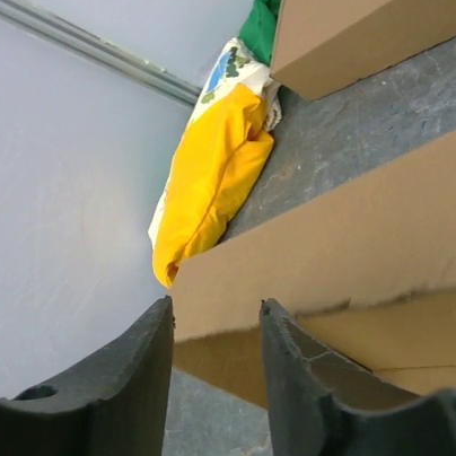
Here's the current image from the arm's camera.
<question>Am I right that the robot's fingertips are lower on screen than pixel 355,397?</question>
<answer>Nope</answer>
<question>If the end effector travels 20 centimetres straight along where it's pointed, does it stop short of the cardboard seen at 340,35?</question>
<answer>Yep</answer>
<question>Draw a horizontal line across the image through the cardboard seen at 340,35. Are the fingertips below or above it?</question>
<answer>Below</answer>
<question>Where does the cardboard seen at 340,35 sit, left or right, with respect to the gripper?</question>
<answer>right</answer>
